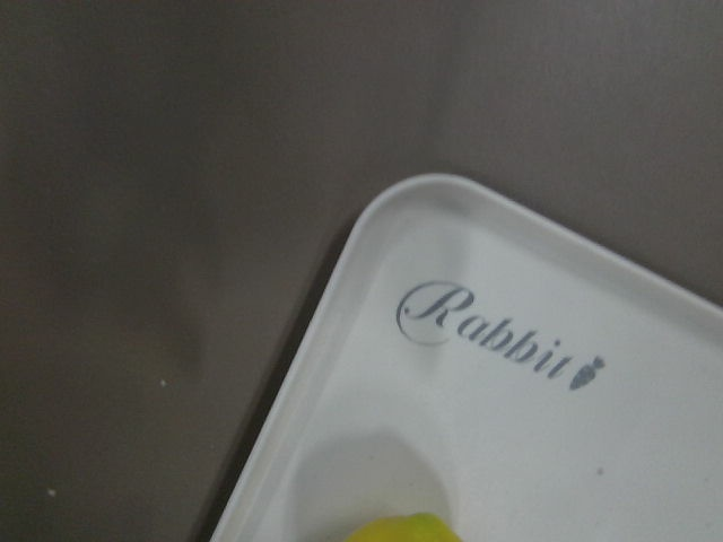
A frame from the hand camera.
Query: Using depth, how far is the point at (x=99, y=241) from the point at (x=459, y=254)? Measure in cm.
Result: approx 13.9 centimetres
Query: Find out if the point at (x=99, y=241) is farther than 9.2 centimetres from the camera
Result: Yes.
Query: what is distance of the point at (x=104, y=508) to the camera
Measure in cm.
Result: It's roughly 21.2 centimetres from the lens.
